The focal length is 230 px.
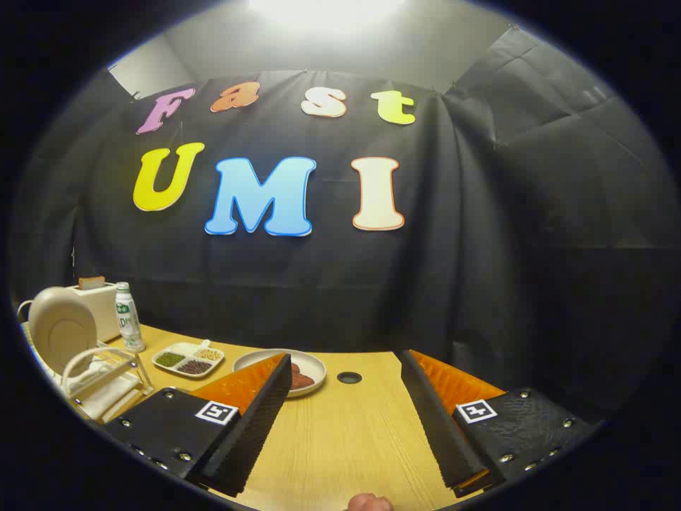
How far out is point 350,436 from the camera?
0.744 feet

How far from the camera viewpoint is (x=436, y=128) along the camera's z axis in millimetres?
738

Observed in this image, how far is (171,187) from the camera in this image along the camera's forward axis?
619mm

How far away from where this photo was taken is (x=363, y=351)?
666mm

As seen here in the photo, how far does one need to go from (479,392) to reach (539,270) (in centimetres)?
59.1

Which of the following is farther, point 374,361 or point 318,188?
point 318,188

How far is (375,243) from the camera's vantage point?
0.693 meters

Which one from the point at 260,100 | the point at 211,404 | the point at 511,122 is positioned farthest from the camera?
the point at 260,100

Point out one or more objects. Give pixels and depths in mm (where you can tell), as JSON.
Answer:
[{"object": "wooden table", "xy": [345, 433], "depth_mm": 236}, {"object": "white toaster", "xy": [96, 305]}, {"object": "shallow round dish", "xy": [313, 365], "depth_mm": 455}, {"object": "person", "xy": [369, 503]}, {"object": "beige plate", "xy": [62, 328]}, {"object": "white bottle", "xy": [128, 316]}]

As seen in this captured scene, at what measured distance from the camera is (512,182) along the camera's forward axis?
1.705 ft

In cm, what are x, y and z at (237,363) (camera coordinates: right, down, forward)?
(-22.9, 26.6, 41.9)

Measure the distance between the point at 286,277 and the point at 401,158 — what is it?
0.590 metres

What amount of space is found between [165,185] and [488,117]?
1187 mm

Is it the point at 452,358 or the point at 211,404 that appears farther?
the point at 452,358

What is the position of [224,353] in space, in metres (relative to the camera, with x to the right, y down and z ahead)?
(-0.301, 0.283, 0.492)

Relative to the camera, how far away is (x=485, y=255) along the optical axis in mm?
587

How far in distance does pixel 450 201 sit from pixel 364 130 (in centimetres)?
41.8

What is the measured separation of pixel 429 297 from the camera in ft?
2.201
